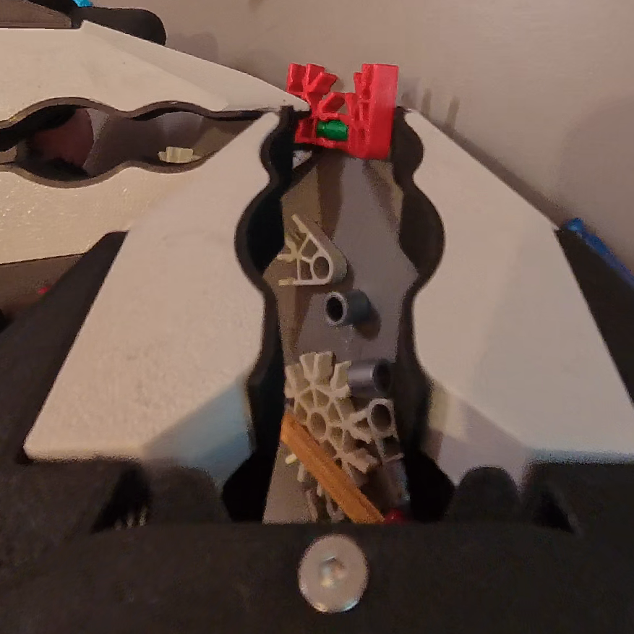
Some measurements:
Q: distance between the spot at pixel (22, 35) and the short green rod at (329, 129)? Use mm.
Approximately 84 mm.
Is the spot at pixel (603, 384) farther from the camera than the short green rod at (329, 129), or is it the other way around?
The short green rod at (329, 129).
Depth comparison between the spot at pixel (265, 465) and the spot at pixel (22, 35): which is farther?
The spot at pixel (265, 465).
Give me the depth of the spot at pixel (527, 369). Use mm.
Approximately 74 mm.
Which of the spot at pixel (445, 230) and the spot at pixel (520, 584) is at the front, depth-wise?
The spot at pixel (520, 584).
